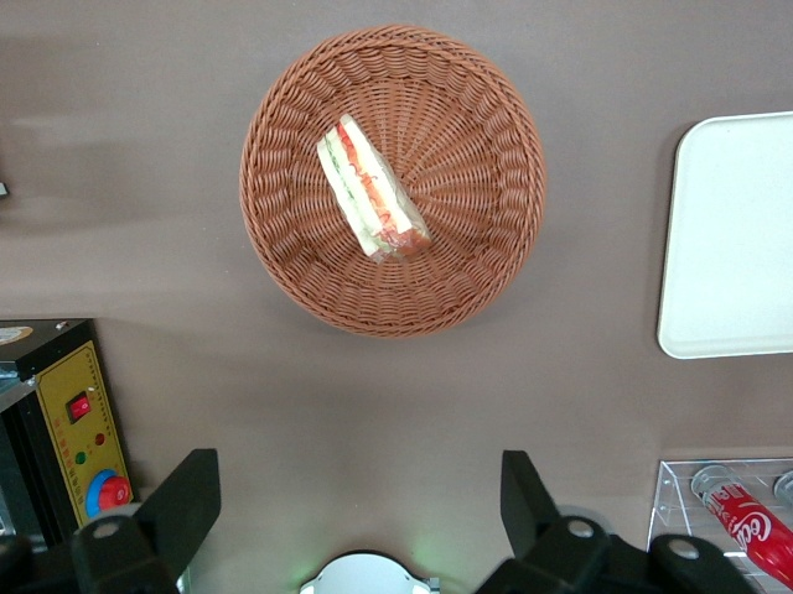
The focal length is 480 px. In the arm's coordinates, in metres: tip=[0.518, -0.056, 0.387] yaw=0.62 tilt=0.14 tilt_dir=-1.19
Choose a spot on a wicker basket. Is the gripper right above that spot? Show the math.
Wicker basket: pixel (482, 266)
Spot straight below the gripper: (398, 247)
Offset right in the image: about 0.089 m
Offset up in the image: about -0.016 m
Image right, in the arm's axes = (cos(yaw), sin(yaw)) = (cos(0.62), sin(0.62)) = (0.814, 0.581)
Image up, in the arm's axes = (-sin(yaw), cos(yaw)) = (-0.581, 0.814)
Move = offset right * image right + offset up * image up = 0.089 * (0.814, 0.581) + (-0.016) * (-0.581, 0.814) = (0.082, 0.039) m
Target = tip + move = (0.518, -0.056) + (0.082, 0.039) = (0.600, -0.017) m
Length of the move = sqrt(0.082^2 + 0.039^2) = 0.091 m
Lined up (within 0.02 m)? 0.091 >= 0.02, so no
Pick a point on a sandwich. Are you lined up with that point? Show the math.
Sandwich: pixel (372, 189)
Spot straight below the gripper: (398, 247)
Offset right in the image: about -0.019 m
Offset up in the image: about 0.069 m
Image right, in the arm's axes = (cos(yaw), sin(yaw)) = (cos(0.62), sin(0.62)) = (0.814, 0.581)
Image up, in the arm's axes = (-sin(yaw), cos(yaw)) = (-0.581, 0.814)
Move = offset right * image right + offset up * image up = -0.019 * (0.814, 0.581) + 0.069 * (-0.581, 0.814) = (-0.056, 0.045) m
Target = tip + move = (0.518, -0.056) + (-0.056, 0.045) = (0.462, -0.011) m
Length of the move = sqrt((-0.056)^2 + 0.045^2) = 0.072 m
Lined up (within 0.02 m)? 0.072 >= 0.02, so no
